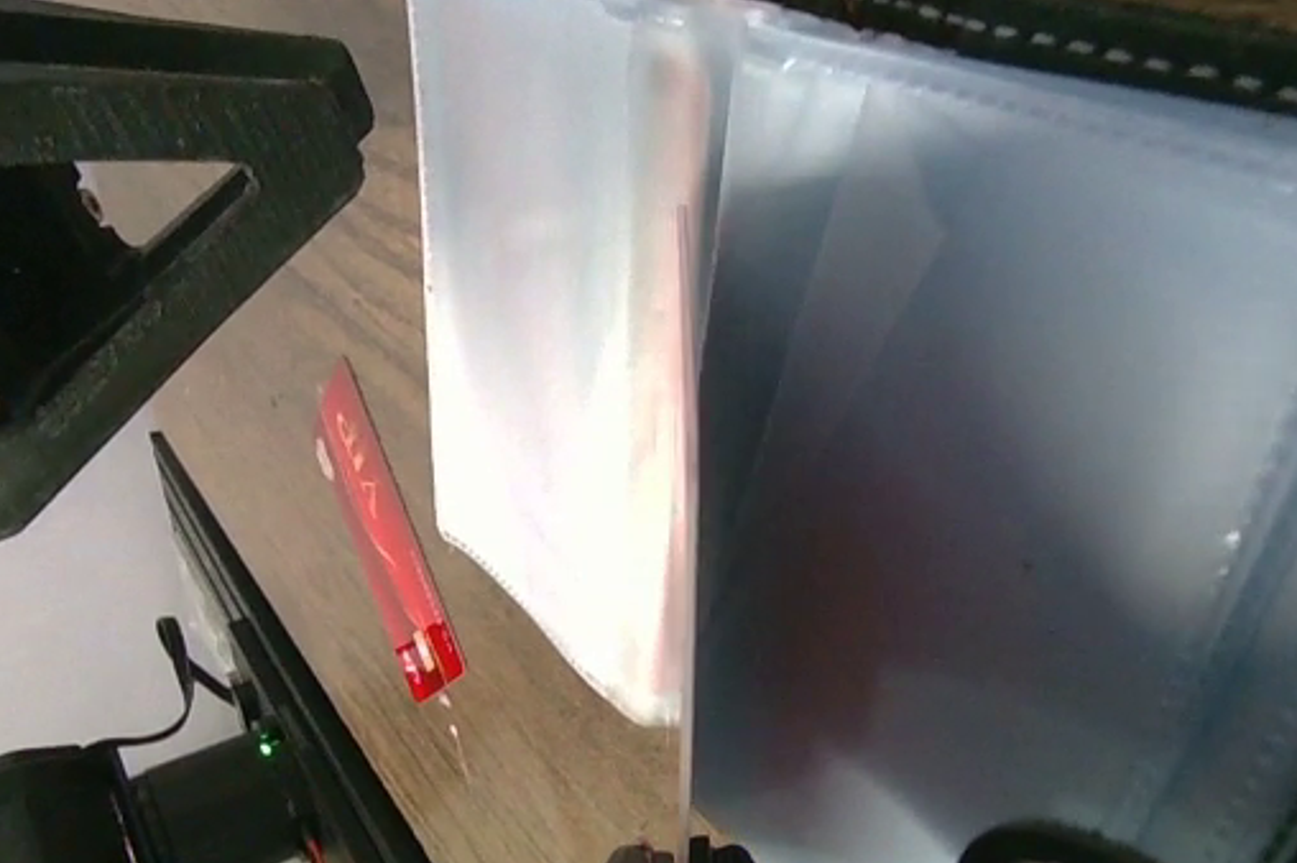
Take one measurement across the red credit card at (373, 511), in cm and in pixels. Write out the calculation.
Real size ~ 8.7 cm
Edges: (325, 390), (443, 686)
Size in pixels = sqrt((443 - 325)**2 + (686 - 390)**2) = 319 px
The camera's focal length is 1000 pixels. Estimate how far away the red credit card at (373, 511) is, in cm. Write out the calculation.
Distance from the camera = focal length * real size / size in pixels = 1000 * 8.7 / 319 = 27.3 cm
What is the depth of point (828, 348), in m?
0.092
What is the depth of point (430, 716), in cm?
27.6
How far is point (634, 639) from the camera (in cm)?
13.8
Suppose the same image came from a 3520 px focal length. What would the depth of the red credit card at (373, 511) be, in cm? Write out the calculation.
Distance from the camera = focal length * real size / size in pixels = 3520 * 8.7 / 319 = 96.0 cm
